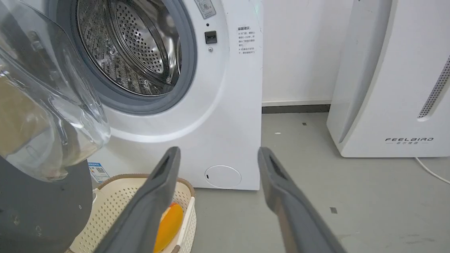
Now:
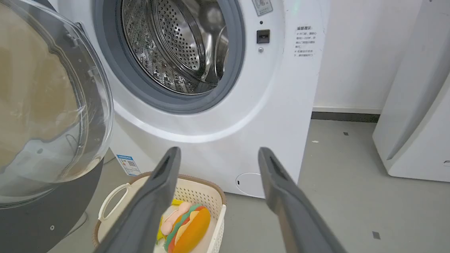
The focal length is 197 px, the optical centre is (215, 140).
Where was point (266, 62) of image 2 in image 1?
[216, 60]
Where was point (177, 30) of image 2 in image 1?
[137, 35]
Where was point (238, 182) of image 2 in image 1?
[207, 176]
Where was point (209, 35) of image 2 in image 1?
[169, 39]
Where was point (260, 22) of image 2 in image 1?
[207, 24]
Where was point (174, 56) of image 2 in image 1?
[137, 60]
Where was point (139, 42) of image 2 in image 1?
[100, 48]
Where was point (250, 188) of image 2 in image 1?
[218, 181]
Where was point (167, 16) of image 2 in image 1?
[126, 22]
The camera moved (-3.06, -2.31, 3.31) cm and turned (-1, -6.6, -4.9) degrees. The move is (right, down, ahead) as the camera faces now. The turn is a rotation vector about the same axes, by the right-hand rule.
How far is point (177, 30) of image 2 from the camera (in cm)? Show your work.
Match in image 1: (137, 35)
Lens distortion: small
With the camera's turn undone = (137, 35) rotated by (1, 6.6, 4.9) degrees = (171, 29)
Parallax in x = 171 - 177 = -6 px, too small to triangulate
Depth ~ 70.8 cm
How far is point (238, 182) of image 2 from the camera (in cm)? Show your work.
Match in image 1: (207, 176)
Lens distortion: small
With the camera's turn undone = (207, 176) rotated by (1, 6.6, 4.9) degrees = (227, 173)
Parallax in x = 227 - 238 = -11 px
Pixels from centre = 227 - 215 = 12 px
Depth = (focal length * move right - pixels from centre * move ahead) / parallax = (197 * (-3.06) - 12 * 3.31) / (-11) = (-602.82 - 39.72) / (-11) = -642.54 / (-11) = 58.4 cm
